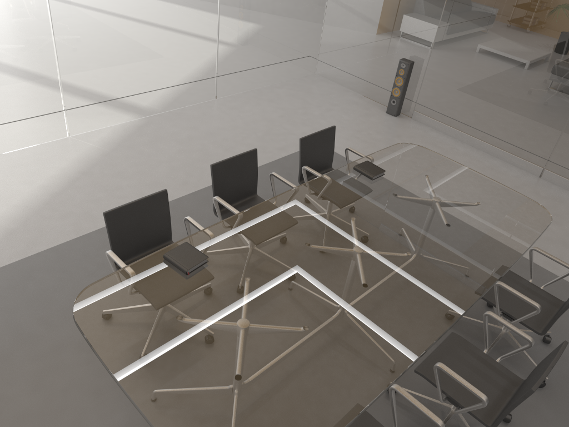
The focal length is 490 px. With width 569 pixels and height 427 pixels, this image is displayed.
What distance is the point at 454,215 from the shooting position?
3.33 m

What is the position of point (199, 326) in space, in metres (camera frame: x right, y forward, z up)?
(-0.40, 2.31, -0.53)

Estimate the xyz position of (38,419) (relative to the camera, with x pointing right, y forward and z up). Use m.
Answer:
(-1.30, 2.60, -1.09)

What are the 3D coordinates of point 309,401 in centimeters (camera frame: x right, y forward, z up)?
(11, 206, -79)

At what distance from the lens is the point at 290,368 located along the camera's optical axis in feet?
7.15

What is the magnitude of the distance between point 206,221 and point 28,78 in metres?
2.10

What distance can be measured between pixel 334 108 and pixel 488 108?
6.04 ft

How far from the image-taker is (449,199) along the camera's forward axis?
11.4 feet

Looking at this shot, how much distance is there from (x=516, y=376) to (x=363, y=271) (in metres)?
0.99

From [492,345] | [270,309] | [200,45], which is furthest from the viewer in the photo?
[200,45]

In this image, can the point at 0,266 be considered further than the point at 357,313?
Yes

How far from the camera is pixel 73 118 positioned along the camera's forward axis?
4.92 meters

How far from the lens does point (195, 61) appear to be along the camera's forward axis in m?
5.65

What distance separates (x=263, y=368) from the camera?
7.10 feet

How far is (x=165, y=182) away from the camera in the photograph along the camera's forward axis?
4.53 metres

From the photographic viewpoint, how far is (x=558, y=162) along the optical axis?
17.3ft

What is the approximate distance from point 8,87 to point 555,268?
499 cm

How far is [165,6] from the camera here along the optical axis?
5.04m

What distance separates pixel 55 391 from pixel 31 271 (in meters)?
1.04

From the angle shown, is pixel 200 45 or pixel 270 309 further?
pixel 200 45

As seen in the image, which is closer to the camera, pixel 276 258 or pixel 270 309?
pixel 270 309

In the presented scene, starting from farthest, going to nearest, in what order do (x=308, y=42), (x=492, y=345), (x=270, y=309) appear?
(x=308, y=42), (x=492, y=345), (x=270, y=309)

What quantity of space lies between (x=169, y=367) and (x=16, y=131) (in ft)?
11.4
